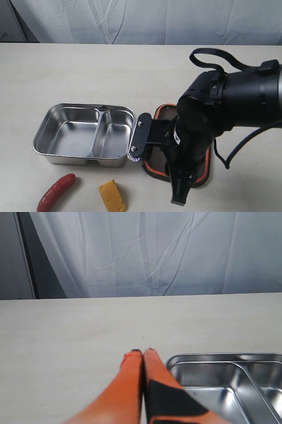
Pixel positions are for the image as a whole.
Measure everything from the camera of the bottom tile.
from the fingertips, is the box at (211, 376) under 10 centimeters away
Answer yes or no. No.
